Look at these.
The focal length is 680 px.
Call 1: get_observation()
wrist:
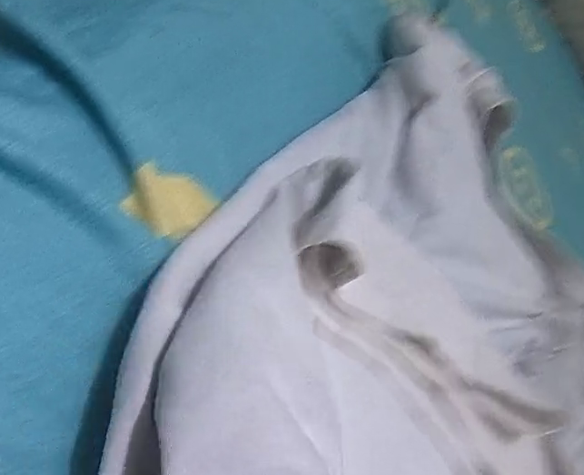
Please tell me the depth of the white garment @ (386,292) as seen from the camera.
25.7 centimeters
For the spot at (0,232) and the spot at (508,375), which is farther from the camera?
the spot at (508,375)
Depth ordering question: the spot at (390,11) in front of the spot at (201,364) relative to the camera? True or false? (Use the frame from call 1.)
false
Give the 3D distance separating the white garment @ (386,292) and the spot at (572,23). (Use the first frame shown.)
86.3 centimeters
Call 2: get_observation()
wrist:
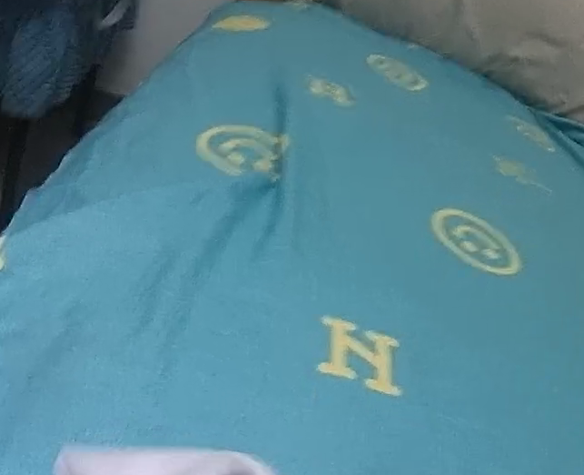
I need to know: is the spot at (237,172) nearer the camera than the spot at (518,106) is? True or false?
true
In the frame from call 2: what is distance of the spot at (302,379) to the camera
29.7 centimeters
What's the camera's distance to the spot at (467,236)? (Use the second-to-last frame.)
34.7 centimeters
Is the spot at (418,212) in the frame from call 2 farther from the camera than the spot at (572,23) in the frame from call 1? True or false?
false
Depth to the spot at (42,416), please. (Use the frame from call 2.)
23.4 centimeters
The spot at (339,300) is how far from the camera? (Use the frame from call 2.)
36.1 centimeters
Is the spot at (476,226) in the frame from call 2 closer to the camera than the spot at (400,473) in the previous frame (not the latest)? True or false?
false
